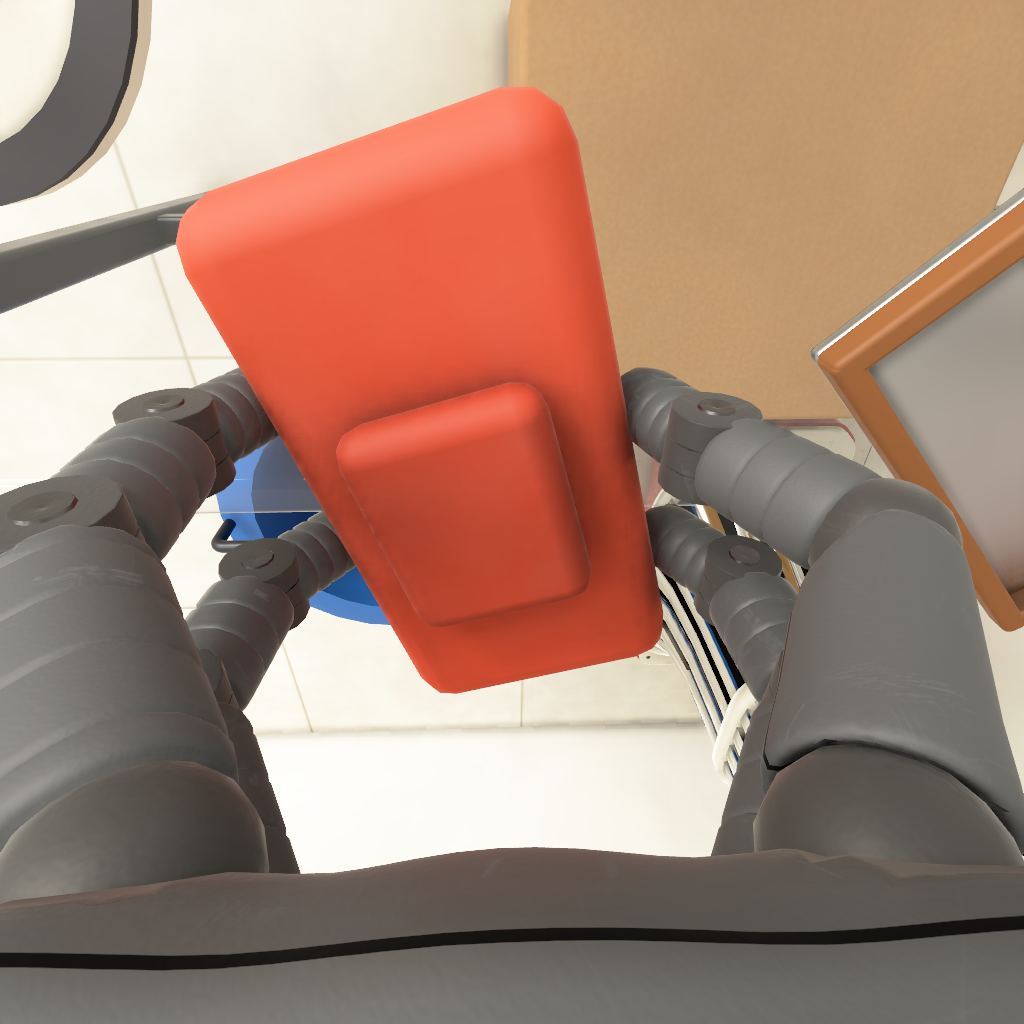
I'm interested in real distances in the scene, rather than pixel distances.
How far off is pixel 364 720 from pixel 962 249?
164.3 cm

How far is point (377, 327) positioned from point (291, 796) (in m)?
1.657

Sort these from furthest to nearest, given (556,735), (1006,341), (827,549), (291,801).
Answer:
(556,735) → (291,801) → (1006,341) → (827,549)

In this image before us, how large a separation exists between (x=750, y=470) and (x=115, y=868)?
0.291 ft

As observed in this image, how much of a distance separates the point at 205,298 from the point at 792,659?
103 millimetres

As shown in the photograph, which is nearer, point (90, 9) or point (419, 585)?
point (419, 585)

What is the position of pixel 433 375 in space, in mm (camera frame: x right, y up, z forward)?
(-14, 25, 101)

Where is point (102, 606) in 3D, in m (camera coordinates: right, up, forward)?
(-0.042, -0.010, 0.057)

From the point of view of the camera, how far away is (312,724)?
62.44 inches

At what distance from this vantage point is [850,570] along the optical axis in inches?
2.57

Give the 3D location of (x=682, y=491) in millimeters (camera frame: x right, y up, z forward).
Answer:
(32, 4, 105)

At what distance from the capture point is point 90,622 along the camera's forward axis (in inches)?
2.16

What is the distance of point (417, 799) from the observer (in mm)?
1451

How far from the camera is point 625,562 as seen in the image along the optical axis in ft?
0.422

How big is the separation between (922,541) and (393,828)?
5.168ft

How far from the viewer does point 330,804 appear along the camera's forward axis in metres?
1.439

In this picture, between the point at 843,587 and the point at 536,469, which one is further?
the point at 536,469

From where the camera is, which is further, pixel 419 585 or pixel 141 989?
pixel 419 585

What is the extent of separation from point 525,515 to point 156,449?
0.202 ft

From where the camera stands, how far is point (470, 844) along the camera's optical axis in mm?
1361

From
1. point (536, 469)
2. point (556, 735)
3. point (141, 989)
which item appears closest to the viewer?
point (141, 989)

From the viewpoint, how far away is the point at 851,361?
0.222 meters

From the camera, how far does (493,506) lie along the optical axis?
0.339ft
